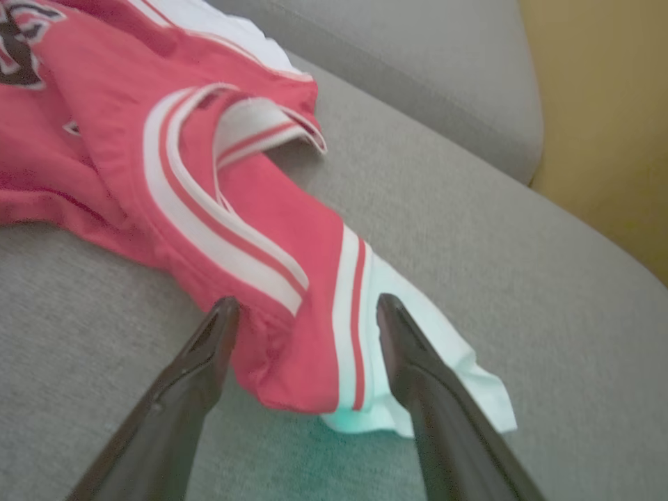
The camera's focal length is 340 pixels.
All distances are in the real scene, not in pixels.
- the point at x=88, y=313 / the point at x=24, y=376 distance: 2.8 cm
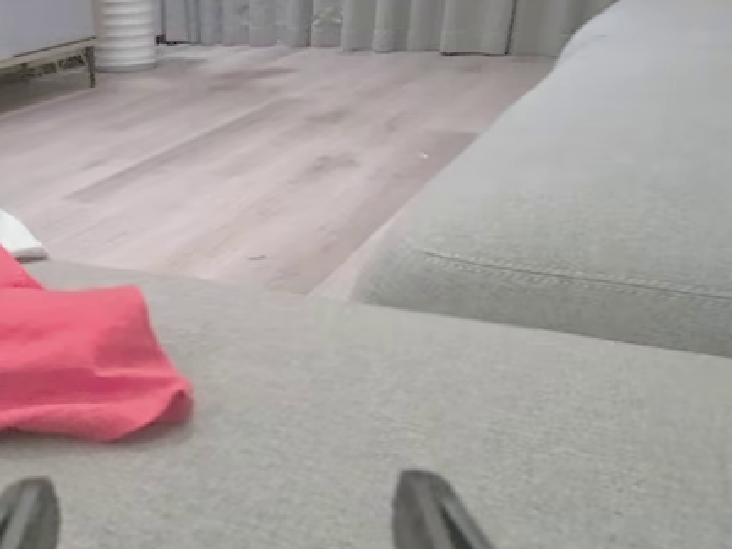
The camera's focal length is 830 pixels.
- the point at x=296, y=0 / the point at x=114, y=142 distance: 191.7 cm
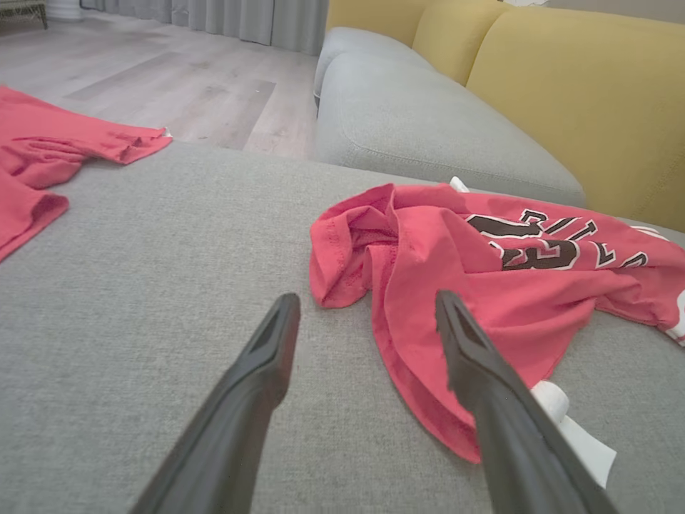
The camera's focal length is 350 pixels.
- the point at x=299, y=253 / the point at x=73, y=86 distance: 184.6 cm
